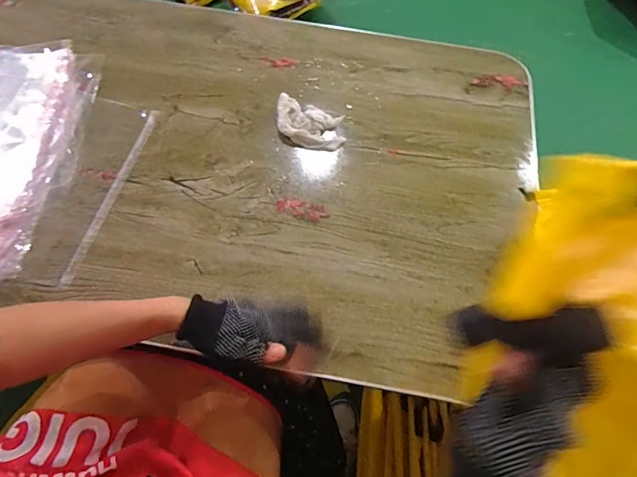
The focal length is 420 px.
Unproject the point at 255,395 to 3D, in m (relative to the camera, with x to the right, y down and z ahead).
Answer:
(-0.080, 0.200, 0.534)

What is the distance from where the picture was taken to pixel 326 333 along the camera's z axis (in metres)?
0.510

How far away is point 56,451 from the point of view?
1.564 ft

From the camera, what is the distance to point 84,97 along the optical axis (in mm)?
656

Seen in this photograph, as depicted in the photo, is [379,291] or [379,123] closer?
[379,291]

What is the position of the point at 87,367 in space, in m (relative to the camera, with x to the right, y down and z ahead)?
(-0.289, 0.162, 0.523)

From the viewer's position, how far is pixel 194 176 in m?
0.607

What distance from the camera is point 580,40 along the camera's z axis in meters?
1.478

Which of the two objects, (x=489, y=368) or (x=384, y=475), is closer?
(x=489, y=368)

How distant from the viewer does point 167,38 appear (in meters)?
0.734

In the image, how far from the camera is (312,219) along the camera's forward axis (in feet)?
1.914

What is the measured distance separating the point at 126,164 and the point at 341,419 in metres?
0.628

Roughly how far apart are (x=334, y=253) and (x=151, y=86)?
16.23 inches

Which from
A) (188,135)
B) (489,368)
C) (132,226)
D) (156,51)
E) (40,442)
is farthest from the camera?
(156,51)

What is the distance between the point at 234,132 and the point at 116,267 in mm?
264

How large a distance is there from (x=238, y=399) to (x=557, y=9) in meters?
1.751

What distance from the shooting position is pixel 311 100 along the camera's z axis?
68.4 cm

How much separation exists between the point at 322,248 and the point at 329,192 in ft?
0.297

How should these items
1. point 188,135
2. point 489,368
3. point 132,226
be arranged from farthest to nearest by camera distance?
1. point 188,135
2. point 132,226
3. point 489,368

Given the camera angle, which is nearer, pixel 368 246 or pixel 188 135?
pixel 368 246

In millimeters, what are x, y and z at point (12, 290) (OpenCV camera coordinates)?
(-384, 66, 527)

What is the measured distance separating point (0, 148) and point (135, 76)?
22.5 cm

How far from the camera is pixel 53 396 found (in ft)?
1.675
